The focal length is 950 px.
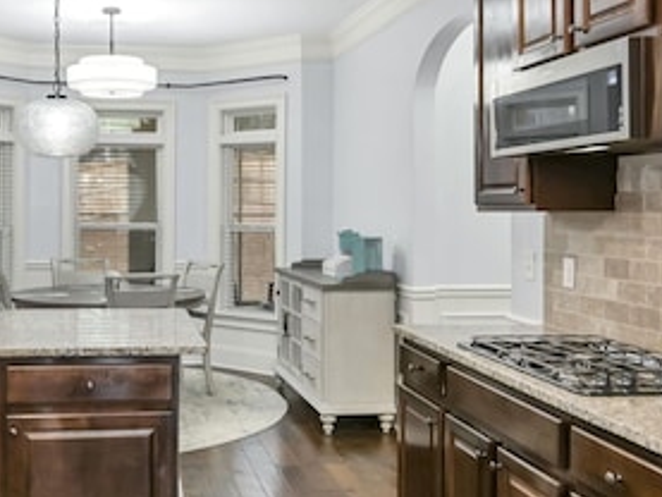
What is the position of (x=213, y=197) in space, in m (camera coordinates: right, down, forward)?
(-0.99, -0.43, 7.94)

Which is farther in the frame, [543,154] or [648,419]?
[543,154]

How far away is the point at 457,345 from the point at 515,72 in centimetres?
91

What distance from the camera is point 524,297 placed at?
405 centimetres

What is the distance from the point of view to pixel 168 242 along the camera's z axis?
800cm

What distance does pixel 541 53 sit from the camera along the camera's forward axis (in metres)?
3.01

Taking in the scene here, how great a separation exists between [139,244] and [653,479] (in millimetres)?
6553

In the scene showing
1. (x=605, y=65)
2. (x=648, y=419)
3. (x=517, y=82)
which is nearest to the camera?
(x=648, y=419)

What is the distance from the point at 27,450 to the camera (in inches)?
121

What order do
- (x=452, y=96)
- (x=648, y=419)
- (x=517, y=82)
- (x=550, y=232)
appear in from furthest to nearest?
(x=452, y=96), (x=550, y=232), (x=517, y=82), (x=648, y=419)

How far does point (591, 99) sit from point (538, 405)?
2.70 feet

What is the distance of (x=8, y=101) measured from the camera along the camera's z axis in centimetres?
748

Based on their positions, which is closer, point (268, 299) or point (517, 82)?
point (517, 82)

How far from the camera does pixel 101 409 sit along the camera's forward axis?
3.13 meters

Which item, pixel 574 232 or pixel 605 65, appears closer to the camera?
pixel 605 65

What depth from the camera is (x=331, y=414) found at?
5.66 meters

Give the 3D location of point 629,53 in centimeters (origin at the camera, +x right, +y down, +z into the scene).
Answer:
(74, -48, 244)

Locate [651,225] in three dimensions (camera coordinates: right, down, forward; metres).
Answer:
(1.00, -0.07, 3.07)

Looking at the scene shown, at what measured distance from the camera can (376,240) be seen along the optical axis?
20.1 ft

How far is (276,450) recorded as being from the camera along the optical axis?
5.22 metres

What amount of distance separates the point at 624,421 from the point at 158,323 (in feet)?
6.79

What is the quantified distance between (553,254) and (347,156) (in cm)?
355

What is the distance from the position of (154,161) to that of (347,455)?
3.81 m
